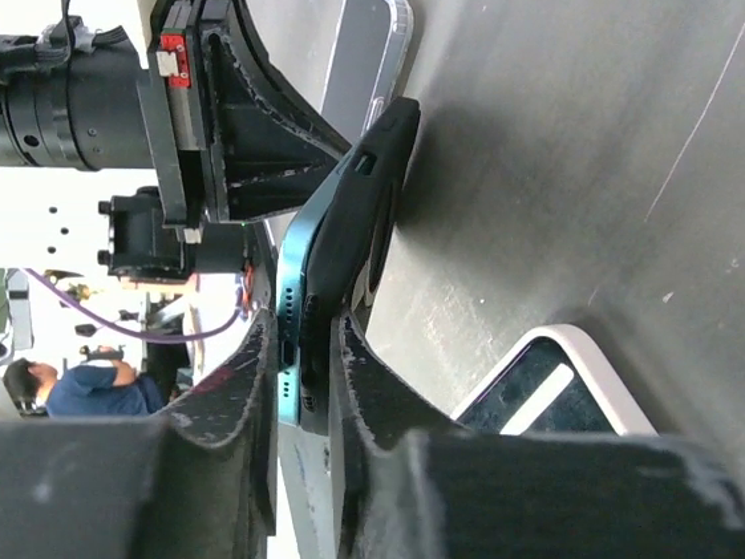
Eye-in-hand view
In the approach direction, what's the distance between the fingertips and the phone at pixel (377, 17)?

18.3 centimeters.

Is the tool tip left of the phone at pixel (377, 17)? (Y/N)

Y.

